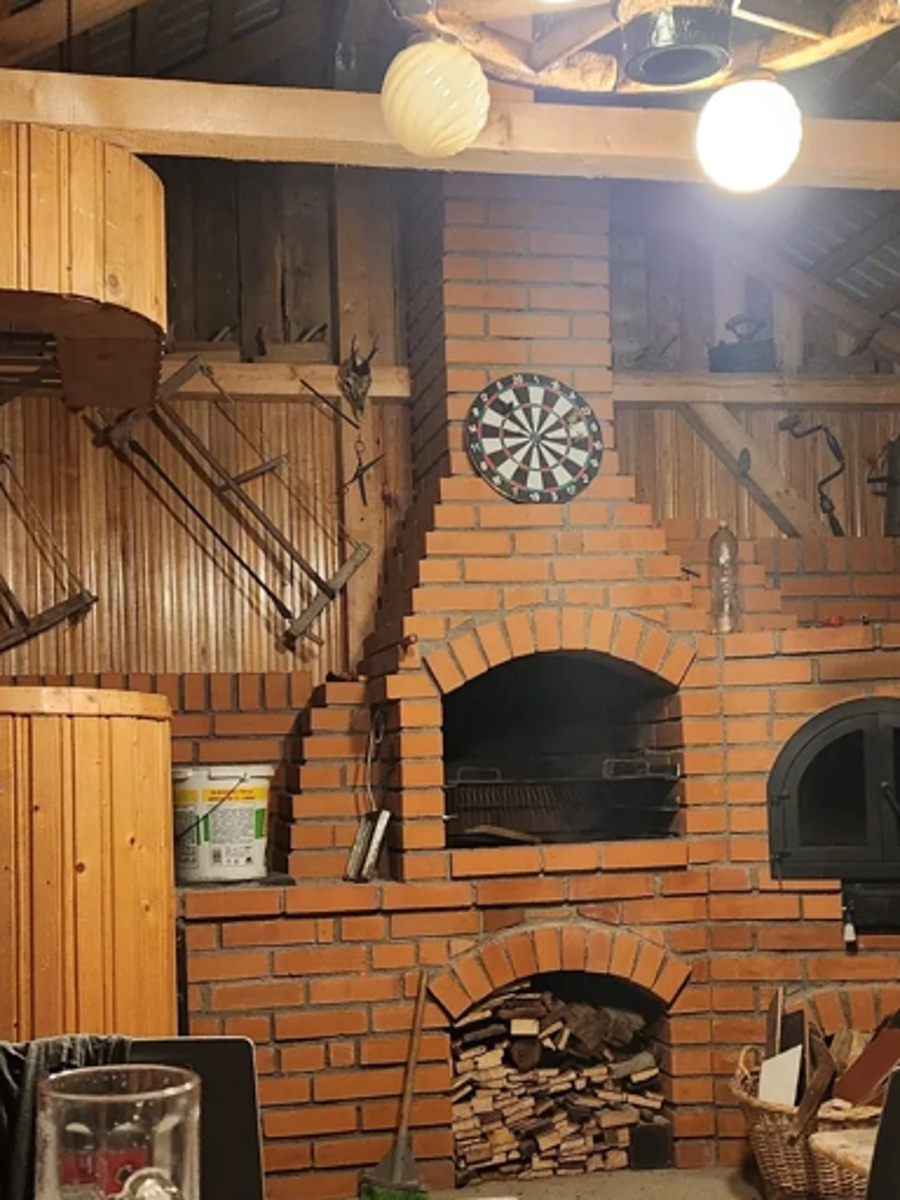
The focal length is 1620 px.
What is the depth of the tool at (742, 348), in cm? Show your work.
Opposite edges: (708, 350), (775, 350)
True size across the view ≈ 22.5 cm
Size in the image = 775 − 708 = 67 px
Depth = focal length × true size ÷ size in the image = 1620 × 22.5 ÷ 67 = 544.0 cm
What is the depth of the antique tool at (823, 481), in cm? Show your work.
Opposite edges: (789, 416), (844, 536)
True size across the view ≈ 44.4 cm
Size in the image = √((844 − 789)² + (536 − 416)²) = 132 px
Depth = focal length × true size ÷ size in the image = 1620 × 44.4 ÷ 132 = 544.9 cm
